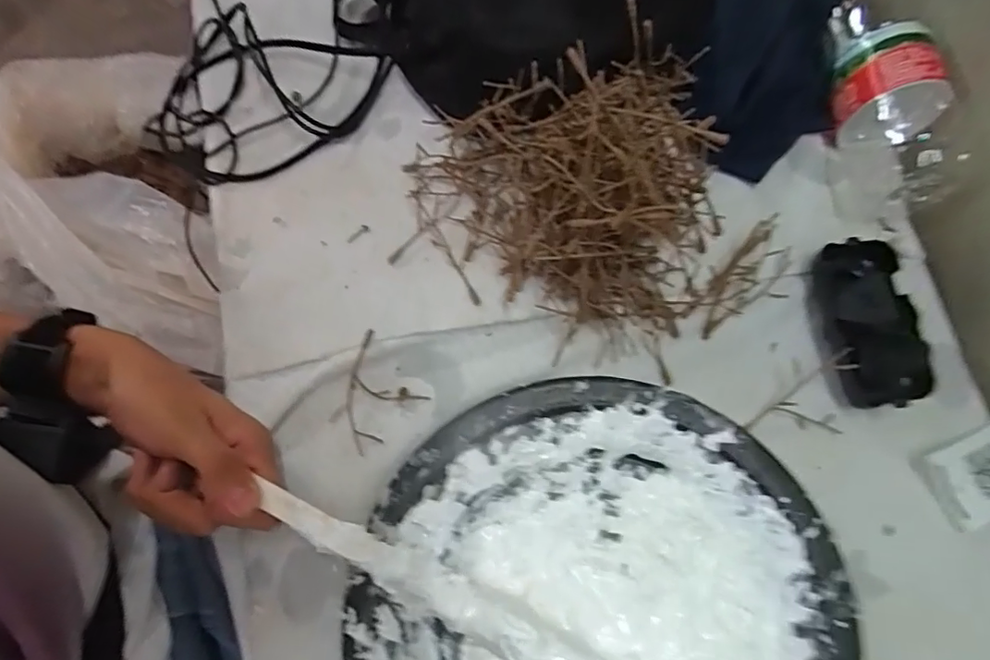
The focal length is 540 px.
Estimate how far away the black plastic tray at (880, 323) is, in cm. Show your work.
Edge pixels: (843, 241), (899, 407)
Physical size ≈ 11.4 cm
Apparent size = √((899 − 843)² + (407 − 241)²) = 175 px
Distance = focal length × physical size ÷ apparent size = 540 × 11.4 ÷ 175 = 35.2 cm
